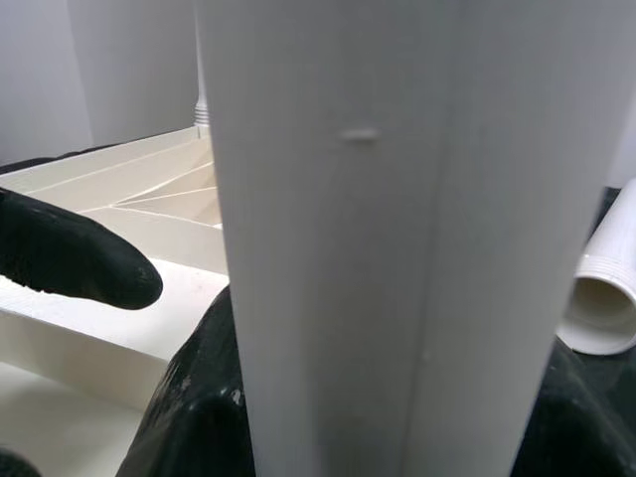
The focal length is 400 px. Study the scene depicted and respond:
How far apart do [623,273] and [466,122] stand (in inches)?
7.24

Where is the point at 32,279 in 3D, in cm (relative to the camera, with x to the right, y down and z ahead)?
(-8.5, 1.4, 11.9)

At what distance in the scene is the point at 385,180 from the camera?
4.7 cm

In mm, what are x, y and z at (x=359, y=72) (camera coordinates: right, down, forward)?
(4, -17, 43)

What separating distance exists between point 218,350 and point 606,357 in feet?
0.63

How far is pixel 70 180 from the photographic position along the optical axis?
307mm

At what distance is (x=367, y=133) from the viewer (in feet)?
0.15

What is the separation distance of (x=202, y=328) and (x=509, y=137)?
5.2 cm

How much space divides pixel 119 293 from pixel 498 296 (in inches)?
4.12

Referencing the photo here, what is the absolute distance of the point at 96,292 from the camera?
118 mm

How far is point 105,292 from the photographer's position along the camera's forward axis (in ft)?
0.39

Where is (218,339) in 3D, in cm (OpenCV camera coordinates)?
(-1.6, 1.7, 6.4)

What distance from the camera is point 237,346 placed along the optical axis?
6.3 cm

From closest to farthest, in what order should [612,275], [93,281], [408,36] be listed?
1. [408,36]
2. [93,281]
3. [612,275]

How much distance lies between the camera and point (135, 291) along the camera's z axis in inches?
4.66

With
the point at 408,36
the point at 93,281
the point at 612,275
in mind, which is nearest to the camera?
the point at 408,36

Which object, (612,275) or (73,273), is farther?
(612,275)

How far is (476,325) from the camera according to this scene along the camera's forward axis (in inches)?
2.12

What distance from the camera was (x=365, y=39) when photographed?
4.2 cm

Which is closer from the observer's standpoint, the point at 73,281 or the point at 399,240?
the point at 399,240

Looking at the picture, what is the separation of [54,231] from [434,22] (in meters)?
0.12

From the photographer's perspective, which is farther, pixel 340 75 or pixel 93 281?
pixel 93 281
